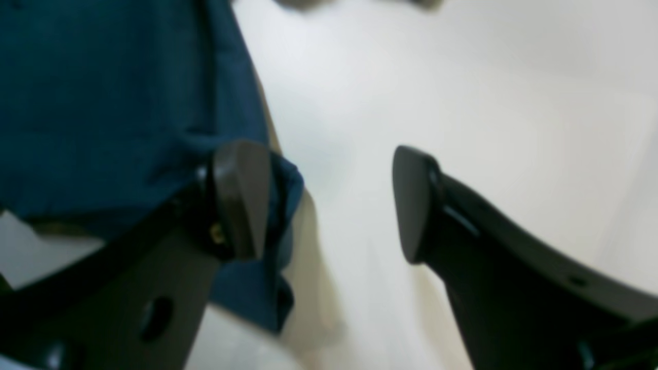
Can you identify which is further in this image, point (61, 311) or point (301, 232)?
point (301, 232)

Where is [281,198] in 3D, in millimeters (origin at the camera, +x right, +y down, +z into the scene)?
(-31, 9, 182)

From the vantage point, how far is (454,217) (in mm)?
75

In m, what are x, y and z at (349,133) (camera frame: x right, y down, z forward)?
(0.013, -0.034, 0.188)

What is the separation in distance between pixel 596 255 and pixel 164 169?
28.6 cm

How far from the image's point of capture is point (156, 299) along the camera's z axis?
0.217 ft

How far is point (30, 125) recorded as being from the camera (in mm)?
200

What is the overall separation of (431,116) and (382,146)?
0.125 ft

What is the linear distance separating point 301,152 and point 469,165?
11.0cm

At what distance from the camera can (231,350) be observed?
0.598ft

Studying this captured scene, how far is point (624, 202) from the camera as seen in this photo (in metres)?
0.18

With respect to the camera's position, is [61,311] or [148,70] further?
[148,70]

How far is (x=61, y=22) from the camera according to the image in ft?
0.66

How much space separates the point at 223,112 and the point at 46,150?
13.3cm

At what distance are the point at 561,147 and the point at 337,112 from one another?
14.7 cm

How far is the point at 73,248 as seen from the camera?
19.5 centimetres

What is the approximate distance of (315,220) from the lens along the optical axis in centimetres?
18.5

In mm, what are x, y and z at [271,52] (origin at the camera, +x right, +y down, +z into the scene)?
(-40, -92, 196)

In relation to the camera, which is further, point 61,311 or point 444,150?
point 444,150

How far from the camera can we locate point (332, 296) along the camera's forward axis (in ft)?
0.59

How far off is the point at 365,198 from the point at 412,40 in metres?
0.11
